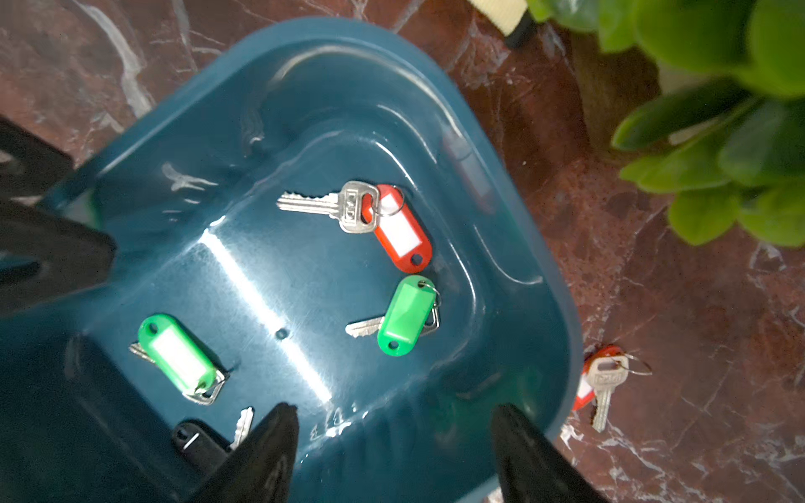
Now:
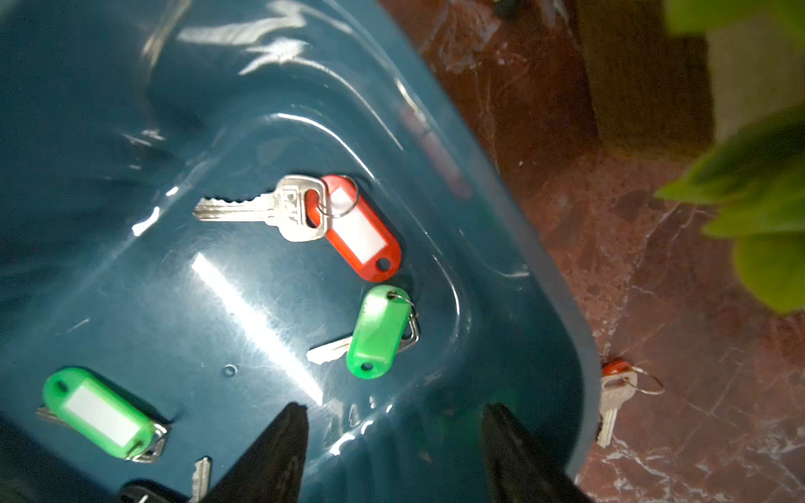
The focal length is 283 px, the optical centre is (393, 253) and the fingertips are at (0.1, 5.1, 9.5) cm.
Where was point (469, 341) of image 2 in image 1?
[481, 333]
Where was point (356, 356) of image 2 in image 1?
[385, 335]
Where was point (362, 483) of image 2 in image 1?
[380, 450]
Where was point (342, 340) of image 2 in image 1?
[376, 319]
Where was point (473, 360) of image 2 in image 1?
[485, 351]
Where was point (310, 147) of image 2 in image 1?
[369, 161]
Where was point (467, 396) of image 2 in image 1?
[478, 382]
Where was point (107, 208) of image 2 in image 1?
[218, 191]
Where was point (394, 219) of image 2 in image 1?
[428, 223]
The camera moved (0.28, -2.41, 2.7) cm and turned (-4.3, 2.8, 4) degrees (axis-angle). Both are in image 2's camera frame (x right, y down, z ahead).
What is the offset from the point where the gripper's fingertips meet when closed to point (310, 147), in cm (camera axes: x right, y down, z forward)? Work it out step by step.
Same point in image 1: (369, 161)
Lens distortion: small, but non-square pixels can throw off triangulation
Depth ≈ 11.1 cm
Right of the camera ≈ -3.3 cm
Down from the camera ≈ -3.9 cm
From the fingertips = (right, down, depth) - fingertips = (-3.3, -3.9, 11.1) - (0.1, 5.1, 9.5) = (-3.4, -9.0, 1.6) cm
Between the fingers? no
